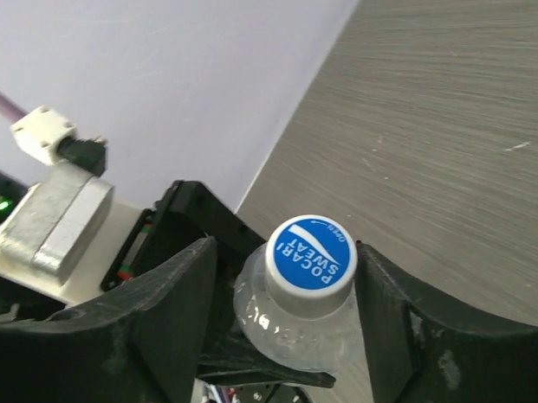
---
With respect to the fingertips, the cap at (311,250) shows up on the right side of the frame.
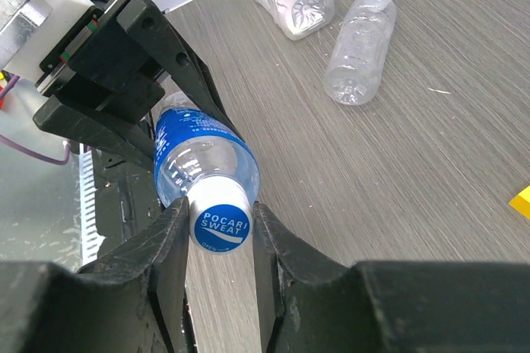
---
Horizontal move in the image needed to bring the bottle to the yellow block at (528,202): right.
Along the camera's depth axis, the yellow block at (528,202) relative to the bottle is farther.
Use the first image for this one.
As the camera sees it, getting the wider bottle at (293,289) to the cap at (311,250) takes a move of 0.006 m right, 0.011 m up and 0.005 m forward.
